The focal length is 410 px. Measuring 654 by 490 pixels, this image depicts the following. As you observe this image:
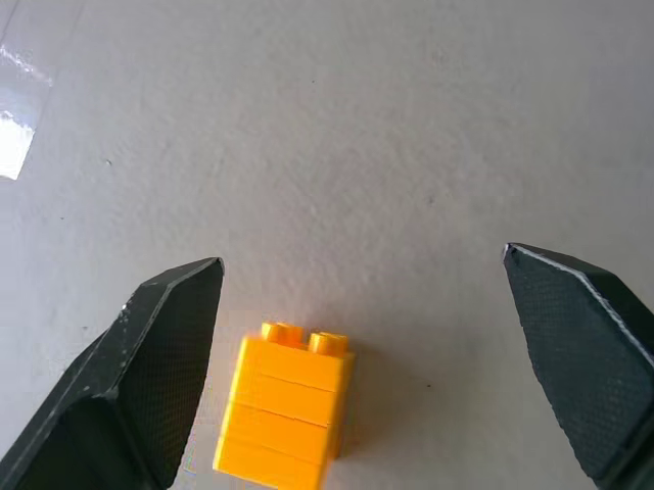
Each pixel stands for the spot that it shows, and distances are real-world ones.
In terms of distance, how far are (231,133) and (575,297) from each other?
13.3 cm

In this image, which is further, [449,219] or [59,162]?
[59,162]

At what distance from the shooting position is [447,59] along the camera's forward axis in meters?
0.15

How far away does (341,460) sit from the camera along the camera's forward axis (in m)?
0.13

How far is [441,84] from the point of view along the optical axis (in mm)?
152

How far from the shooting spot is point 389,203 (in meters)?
0.14

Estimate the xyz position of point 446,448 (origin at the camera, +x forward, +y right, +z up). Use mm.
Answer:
(124, 37, -63)

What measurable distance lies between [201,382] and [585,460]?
73mm

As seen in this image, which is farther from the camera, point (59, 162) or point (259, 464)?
point (59, 162)

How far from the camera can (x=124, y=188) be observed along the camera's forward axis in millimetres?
163

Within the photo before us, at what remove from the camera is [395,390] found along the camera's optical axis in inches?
5.16

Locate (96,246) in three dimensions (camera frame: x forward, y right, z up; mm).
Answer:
(160, -92, 0)

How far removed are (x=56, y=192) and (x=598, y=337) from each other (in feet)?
0.63

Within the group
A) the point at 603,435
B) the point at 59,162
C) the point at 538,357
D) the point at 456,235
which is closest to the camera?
the point at 603,435

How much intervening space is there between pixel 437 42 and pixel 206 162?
0.10 metres

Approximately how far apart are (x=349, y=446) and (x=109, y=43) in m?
0.20

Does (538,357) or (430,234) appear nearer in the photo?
(538,357)

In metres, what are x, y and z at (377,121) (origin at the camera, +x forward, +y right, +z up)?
(0.153, 0.019, 0.047)

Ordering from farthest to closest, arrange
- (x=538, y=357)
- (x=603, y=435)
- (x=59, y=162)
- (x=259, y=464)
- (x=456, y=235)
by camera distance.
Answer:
(x=59, y=162)
(x=456, y=235)
(x=259, y=464)
(x=538, y=357)
(x=603, y=435)

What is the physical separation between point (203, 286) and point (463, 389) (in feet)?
0.29

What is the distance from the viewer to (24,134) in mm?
177

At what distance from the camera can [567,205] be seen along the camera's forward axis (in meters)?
0.14

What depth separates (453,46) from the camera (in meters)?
0.15
